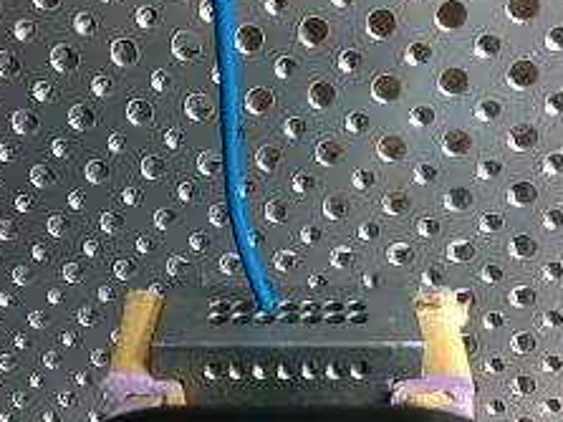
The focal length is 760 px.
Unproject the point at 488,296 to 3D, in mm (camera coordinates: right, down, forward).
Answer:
(73, 30, 269)

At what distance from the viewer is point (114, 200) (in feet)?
0.877

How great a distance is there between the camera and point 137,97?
248 mm

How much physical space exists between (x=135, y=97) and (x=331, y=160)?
6.8cm

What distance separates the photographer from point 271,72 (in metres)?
0.238

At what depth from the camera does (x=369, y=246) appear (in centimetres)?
26.5

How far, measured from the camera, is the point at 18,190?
0.883ft

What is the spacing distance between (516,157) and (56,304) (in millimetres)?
176

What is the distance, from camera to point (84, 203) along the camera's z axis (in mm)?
271

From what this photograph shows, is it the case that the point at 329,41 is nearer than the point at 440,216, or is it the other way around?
the point at 329,41

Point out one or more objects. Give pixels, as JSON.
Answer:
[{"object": "blue cable", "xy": [228, 112]}, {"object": "dark rectangular connector", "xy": [286, 355]}]

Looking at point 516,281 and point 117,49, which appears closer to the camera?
point 117,49

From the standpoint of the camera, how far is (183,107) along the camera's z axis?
0.247m

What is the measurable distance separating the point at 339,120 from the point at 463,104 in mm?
39

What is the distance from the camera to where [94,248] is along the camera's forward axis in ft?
0.921

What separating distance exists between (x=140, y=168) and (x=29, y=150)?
0.039 m

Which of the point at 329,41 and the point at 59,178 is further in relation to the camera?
the point at 59,178

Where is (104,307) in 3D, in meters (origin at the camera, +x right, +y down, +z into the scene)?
(-0.067, 0.036, 0.289)
